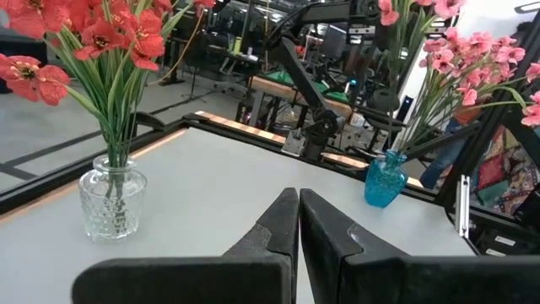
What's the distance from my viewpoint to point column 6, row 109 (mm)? 2472
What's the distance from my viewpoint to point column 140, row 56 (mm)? 208
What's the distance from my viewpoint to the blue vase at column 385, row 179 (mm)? 595
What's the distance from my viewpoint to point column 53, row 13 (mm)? 155
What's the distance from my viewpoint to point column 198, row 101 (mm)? 4035
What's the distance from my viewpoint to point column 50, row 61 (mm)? 3423
